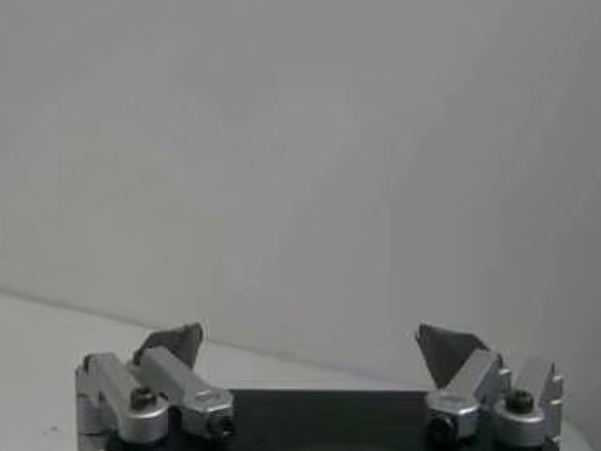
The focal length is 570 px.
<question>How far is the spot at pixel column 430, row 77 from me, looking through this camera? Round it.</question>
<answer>0.49 m</answer>
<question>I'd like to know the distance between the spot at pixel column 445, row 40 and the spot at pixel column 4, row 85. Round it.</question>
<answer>0.42 m</answer>
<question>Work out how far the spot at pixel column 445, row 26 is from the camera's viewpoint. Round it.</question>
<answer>0.48 m</answer>
